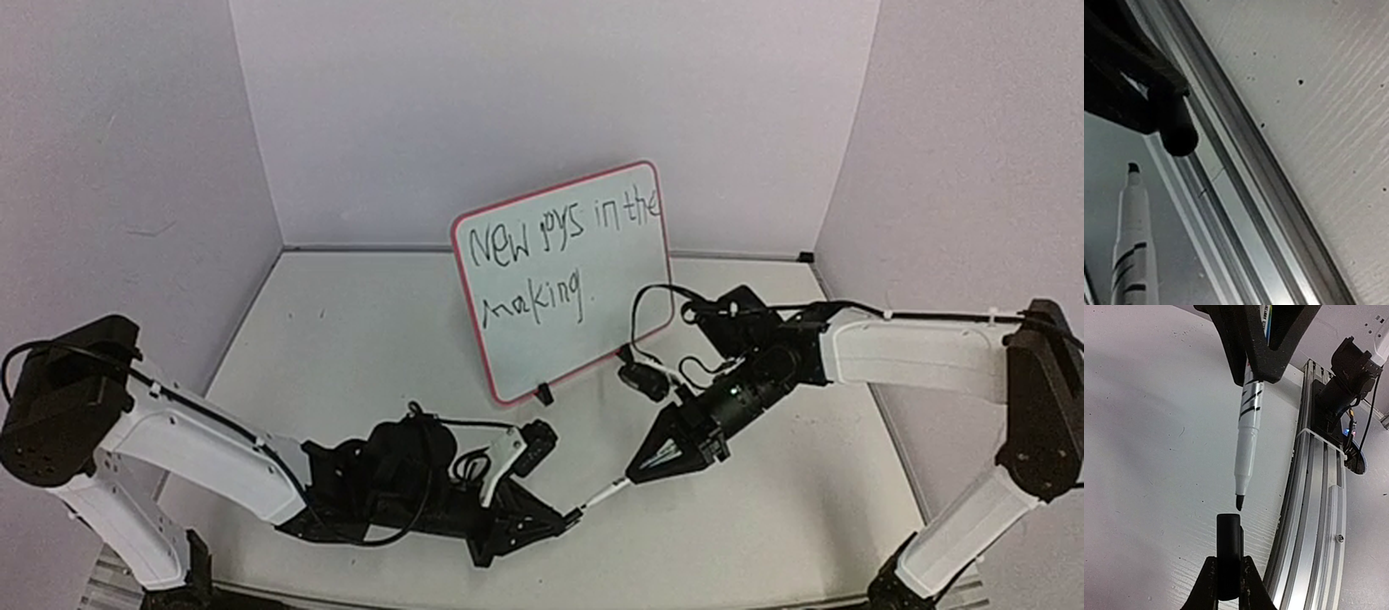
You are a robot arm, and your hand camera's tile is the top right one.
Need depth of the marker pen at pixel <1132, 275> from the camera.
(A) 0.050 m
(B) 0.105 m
B
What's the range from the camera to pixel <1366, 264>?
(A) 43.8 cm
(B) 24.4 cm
B
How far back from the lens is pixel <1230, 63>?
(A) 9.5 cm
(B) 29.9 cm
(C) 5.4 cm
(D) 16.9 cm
B
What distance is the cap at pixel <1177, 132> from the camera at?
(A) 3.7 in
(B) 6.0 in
B
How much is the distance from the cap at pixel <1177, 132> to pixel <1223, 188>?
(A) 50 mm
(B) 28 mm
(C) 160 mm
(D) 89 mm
C
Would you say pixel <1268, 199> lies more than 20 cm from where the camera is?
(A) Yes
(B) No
A
